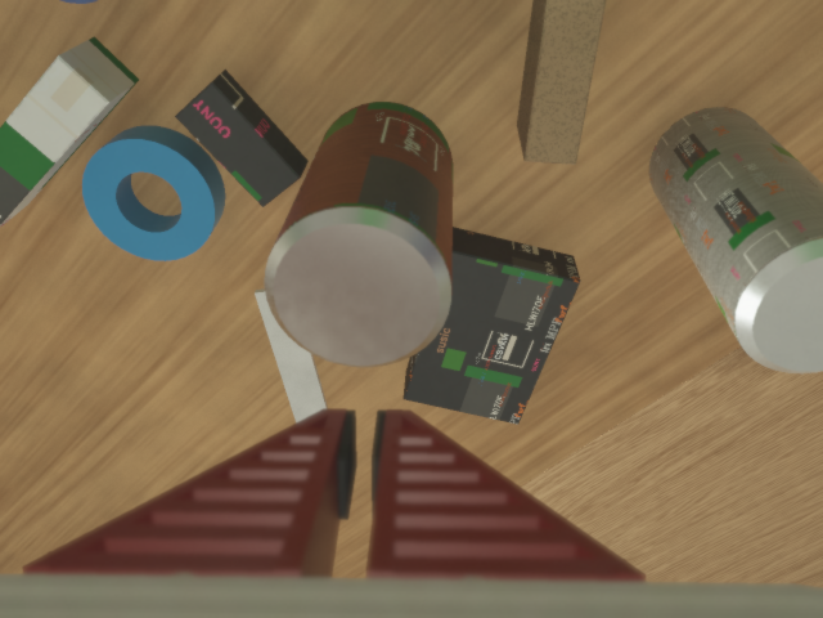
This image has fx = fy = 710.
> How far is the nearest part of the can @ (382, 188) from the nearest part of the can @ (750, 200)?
9.3 cm.
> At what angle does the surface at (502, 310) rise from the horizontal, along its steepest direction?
0°.
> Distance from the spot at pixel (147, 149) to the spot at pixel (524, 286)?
19.0 cm.
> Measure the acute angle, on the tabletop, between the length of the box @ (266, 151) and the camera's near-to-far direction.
44°.
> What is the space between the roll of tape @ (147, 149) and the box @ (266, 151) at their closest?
1.2 cm.
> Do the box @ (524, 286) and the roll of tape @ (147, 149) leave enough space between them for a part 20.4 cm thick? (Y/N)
N.
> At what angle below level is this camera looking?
57°.
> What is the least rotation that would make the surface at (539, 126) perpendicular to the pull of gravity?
0°.
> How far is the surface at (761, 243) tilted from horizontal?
90°.
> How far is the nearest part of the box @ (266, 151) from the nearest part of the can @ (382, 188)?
0.5 cm.
